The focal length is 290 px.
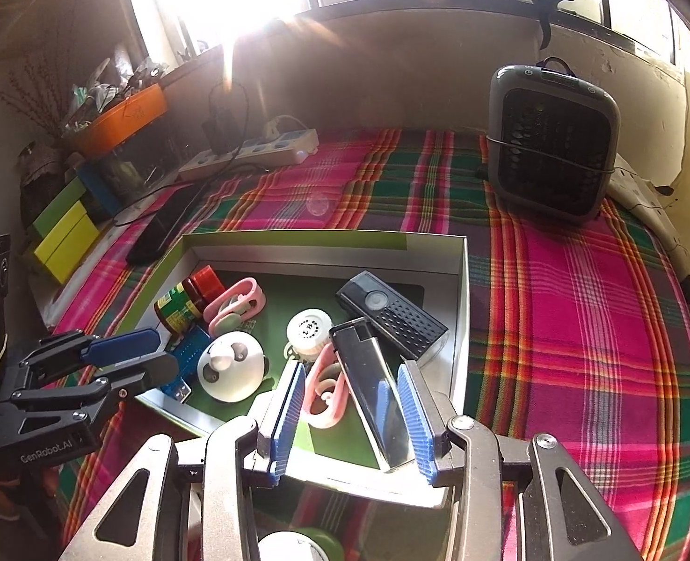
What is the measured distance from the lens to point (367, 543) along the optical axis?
0.307 feet

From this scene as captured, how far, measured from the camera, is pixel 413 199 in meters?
0.256

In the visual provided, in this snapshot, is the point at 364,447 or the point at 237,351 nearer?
the point at 364,447

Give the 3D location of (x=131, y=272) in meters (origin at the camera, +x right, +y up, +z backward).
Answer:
(-0.266, 0.014, -0.288)

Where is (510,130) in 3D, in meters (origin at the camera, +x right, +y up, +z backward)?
(0.131, 0.123, -0.181)

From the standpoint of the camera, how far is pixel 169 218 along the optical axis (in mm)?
330

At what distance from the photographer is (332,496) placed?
0.113m

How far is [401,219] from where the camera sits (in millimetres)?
240

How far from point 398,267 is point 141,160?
23.22 inches

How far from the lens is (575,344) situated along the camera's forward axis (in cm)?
13.4

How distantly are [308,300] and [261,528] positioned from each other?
5.88 inches

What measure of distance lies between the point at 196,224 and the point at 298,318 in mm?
226

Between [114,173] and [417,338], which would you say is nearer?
[417,338]

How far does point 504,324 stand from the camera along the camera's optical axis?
156mm

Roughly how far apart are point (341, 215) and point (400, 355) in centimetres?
15.7

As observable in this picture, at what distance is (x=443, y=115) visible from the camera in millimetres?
347

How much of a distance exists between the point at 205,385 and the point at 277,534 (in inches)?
3.86

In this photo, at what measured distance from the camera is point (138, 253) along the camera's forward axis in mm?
294

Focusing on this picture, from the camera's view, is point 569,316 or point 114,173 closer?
point 569,316

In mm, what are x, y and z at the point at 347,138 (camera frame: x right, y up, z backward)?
(4, 210, -390)

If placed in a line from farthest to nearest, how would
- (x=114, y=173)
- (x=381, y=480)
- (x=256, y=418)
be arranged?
1. (x=114, y=173)
2. (x=381, y=480)
3. (x=256, y=418)

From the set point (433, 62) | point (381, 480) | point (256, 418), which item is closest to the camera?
point (256, 418)

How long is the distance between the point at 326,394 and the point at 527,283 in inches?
5.95
